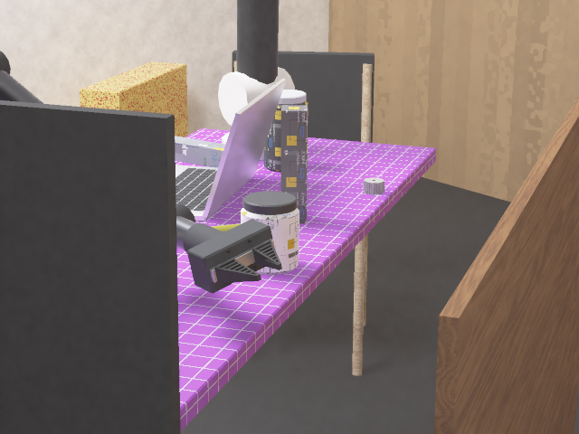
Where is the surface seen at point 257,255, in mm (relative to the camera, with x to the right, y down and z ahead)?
(-41, 50, 1667)

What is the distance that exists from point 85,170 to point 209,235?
369mm

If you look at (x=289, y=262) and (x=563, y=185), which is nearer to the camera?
(x=289, y=262)

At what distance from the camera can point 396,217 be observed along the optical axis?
5139 millimetres

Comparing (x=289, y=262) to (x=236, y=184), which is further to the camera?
(x=236, y=184)

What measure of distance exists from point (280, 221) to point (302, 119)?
275 mm

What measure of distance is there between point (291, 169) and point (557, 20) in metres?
3.155

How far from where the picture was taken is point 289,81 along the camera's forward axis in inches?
100.16

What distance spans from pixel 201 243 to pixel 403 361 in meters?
2.162

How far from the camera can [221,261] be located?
5.423ft

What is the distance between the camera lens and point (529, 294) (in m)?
1.776

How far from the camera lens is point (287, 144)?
209.4 cm

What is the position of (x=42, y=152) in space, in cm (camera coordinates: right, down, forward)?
(-26.1, -6.8, 136.9)

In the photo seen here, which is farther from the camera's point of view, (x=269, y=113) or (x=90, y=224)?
(x=269, y=113)

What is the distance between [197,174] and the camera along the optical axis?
237.8 cm

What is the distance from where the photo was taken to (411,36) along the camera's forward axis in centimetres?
562.8

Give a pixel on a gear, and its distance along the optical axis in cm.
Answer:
(374, 186), 229.8 cm

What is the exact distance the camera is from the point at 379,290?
432.6cm
